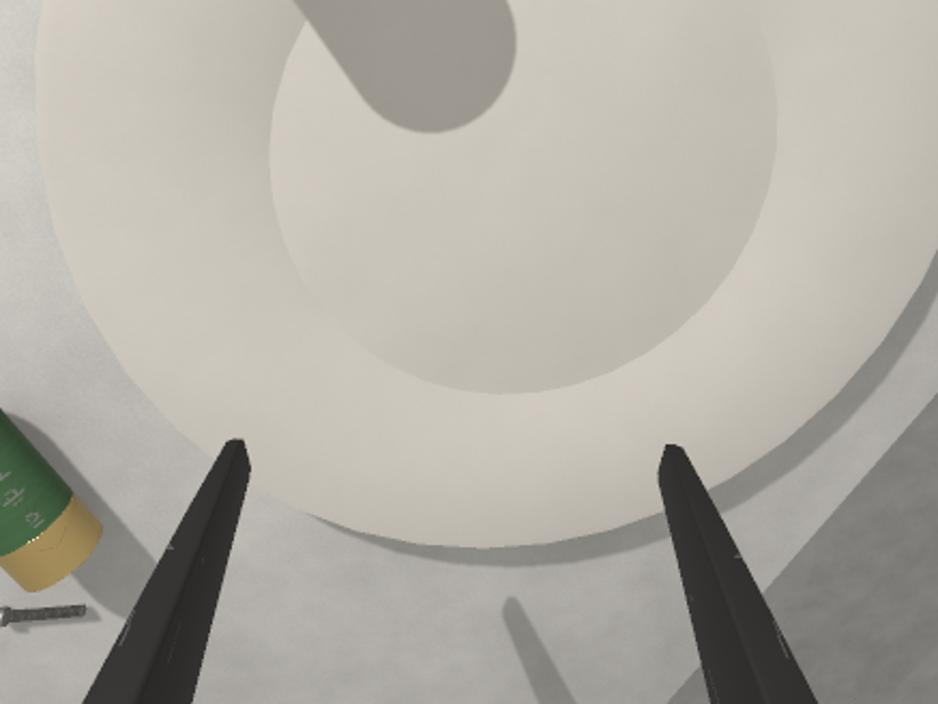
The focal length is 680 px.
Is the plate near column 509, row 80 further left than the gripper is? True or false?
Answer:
False.
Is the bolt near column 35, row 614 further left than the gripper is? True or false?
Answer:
True.
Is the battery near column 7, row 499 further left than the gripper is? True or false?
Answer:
True.
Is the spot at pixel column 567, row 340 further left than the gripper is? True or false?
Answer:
False.
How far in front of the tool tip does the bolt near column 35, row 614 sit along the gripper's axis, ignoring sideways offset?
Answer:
0.028 m.
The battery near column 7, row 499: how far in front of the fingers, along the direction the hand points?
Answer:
0.027 m.
